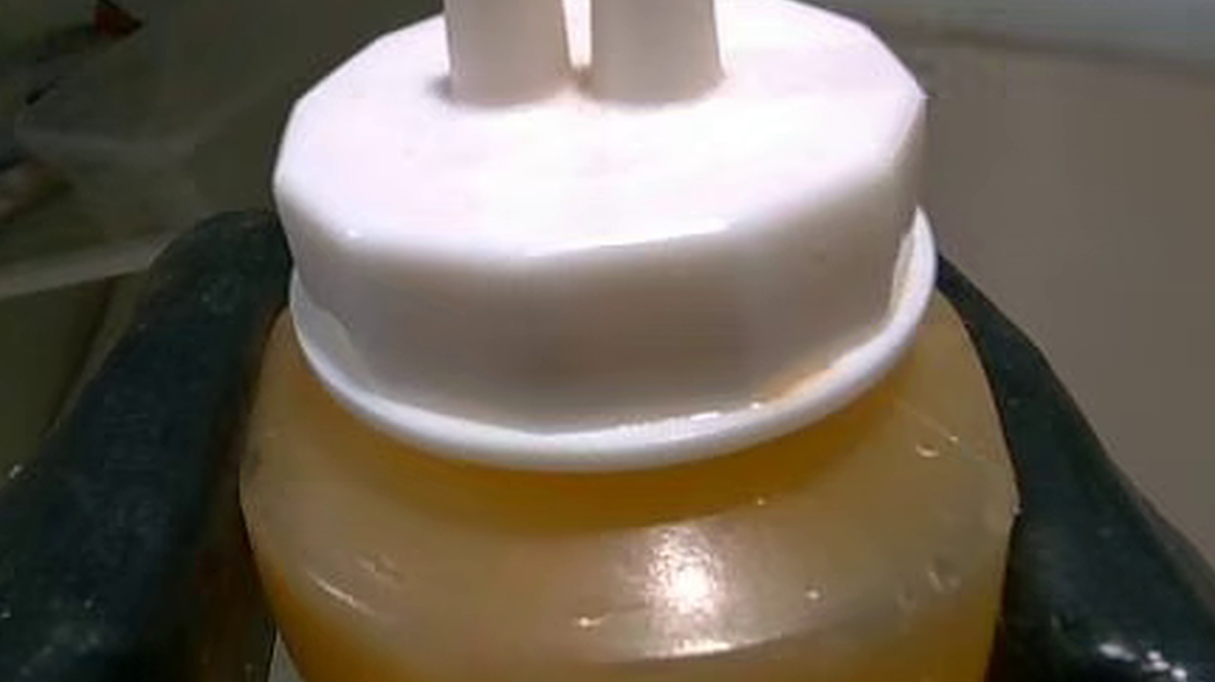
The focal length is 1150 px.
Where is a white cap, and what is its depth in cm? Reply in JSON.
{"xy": [599, 235], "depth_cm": 5.3}
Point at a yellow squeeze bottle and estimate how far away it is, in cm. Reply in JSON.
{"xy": [630, 500], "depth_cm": 5.7}
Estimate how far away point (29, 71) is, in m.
0.53
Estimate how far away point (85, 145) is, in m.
0.42
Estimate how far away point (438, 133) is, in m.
0.06
